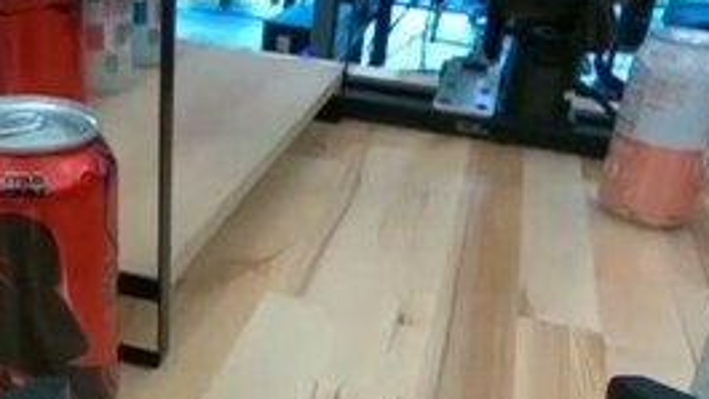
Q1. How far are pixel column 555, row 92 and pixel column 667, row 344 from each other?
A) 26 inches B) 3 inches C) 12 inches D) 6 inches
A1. C

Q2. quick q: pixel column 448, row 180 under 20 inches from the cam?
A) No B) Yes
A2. A

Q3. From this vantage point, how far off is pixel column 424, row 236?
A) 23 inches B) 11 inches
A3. A

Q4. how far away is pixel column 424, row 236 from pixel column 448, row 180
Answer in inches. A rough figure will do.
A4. 4 inches

